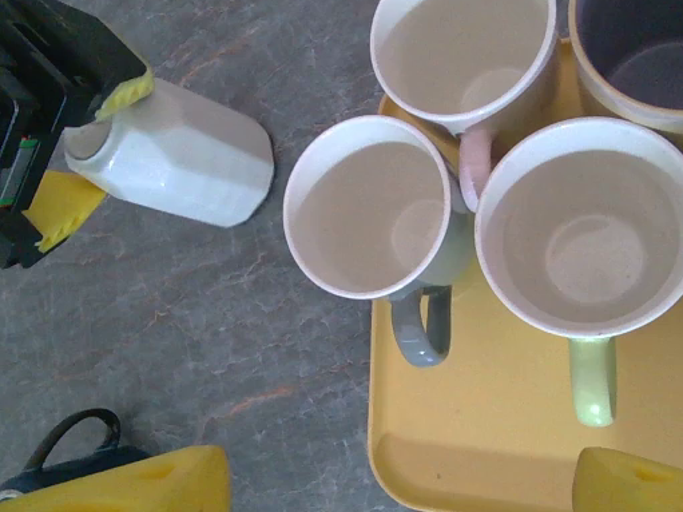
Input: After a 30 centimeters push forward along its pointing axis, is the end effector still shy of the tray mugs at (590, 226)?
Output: no
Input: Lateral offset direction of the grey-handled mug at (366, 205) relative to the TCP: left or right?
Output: left
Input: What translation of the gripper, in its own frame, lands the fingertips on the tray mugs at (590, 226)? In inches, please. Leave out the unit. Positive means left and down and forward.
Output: -4.0, 1.1, 7.7
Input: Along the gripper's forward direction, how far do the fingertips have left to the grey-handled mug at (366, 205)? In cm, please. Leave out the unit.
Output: 19.9
